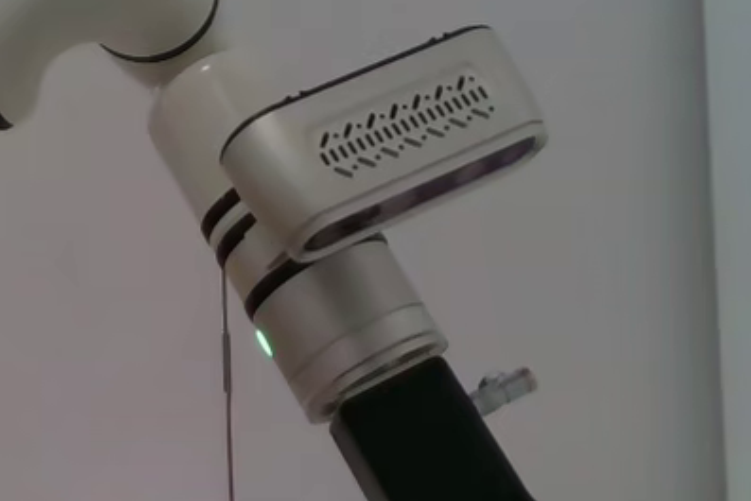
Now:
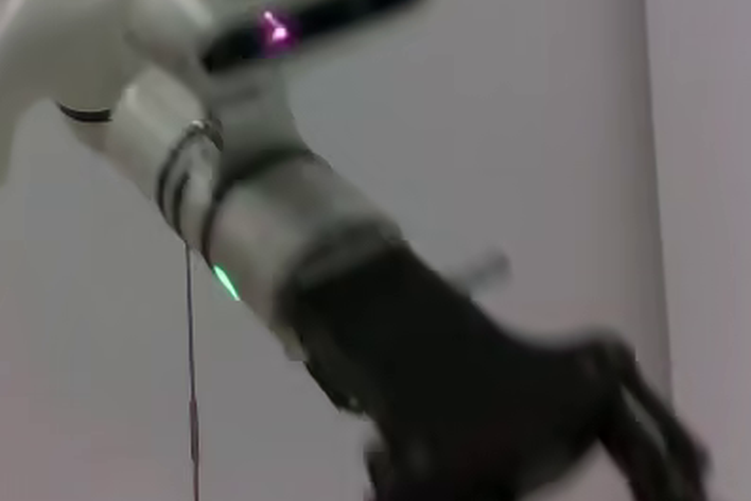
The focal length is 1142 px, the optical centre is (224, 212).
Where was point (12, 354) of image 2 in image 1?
[42, 287]
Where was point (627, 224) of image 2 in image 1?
[673, 152]
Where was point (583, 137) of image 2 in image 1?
[629, 62]
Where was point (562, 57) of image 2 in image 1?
out of view
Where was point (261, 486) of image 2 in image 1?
[294, 420]
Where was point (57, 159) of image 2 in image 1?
[85, 90]
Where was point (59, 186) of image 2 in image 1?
[87, 117]
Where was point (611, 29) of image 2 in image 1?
out of view
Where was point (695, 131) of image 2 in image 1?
[746, 55]
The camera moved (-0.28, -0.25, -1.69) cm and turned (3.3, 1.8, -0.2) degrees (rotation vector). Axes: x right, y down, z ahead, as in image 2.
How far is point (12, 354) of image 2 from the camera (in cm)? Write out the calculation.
Match in image 1: (42, 287)
Lens distortion: small
Corrected for the turn = (42, 287) rotated by (-3.3, -1.8, 0.2) degrees = (4, 353)
Disparity in x = 4 - 12 = -8 px, too small to triangulate
Depth ≈ 82.6 cm
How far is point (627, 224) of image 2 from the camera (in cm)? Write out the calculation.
Match in image 1: (673, 152)
Lens distortion: small
Corrected for the turn = (673, 152) rotated by (-3.3, -1.8, 0.2) degrees = (632, 220)
Disparity in x = 632 - 627 = 5 px, too small to triangulate
Depth ≈ 88.0 cm
